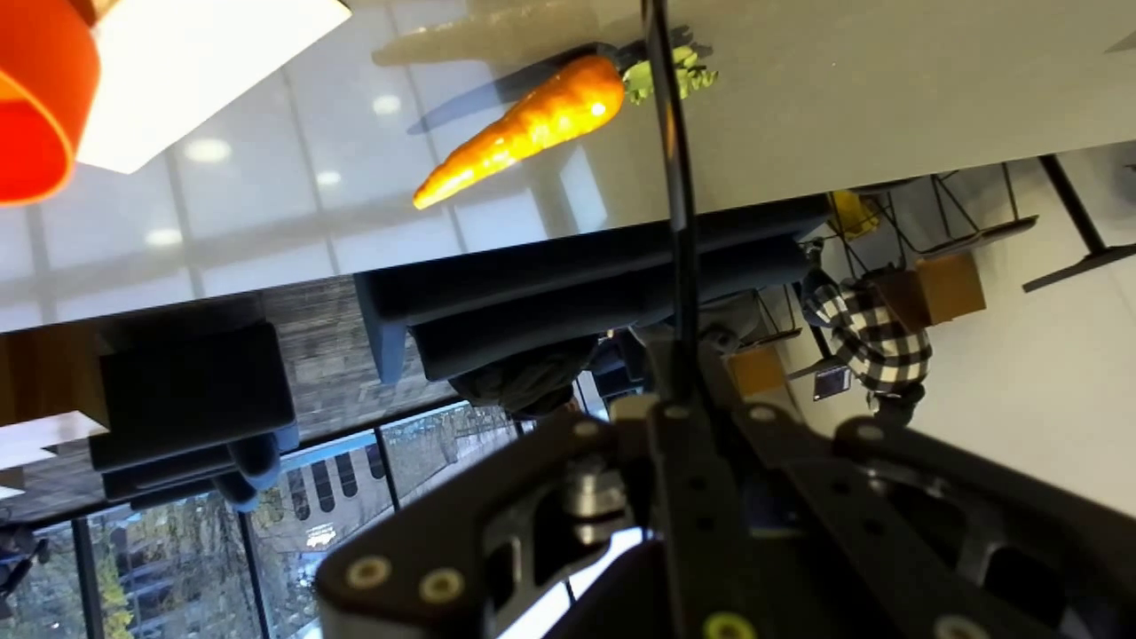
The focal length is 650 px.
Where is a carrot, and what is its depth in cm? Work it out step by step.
Pixel: (573, 103)
Edge pixels: (451, 195), (617, 71)
Size in pixels = √((617 - 451)² + (195 - 71)²) = 207 px
Real size ≈ 11.9 cm
Depth = focal length · real size / size in pixels = 650 · 11.9 / 207 = 37.4 cm
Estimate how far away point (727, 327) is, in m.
2.437
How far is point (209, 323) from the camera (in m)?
2.926
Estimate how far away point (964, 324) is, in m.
3.758
